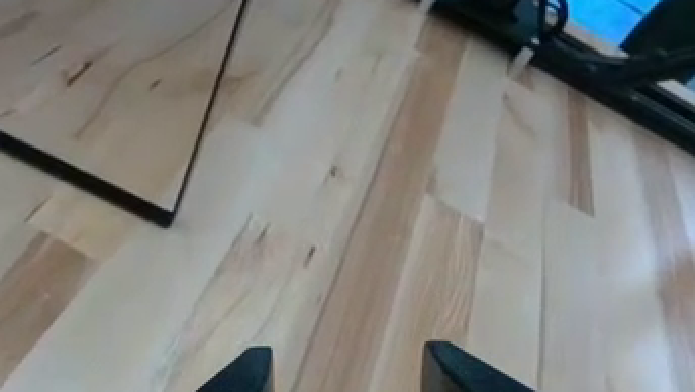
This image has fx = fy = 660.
distance camera to the surface at <338, 116> ... 0.46 meters
the surface at <322, 79> camera depth ... 0.49 meters
depth to the surface at <584, 106> ... 0.67 meters
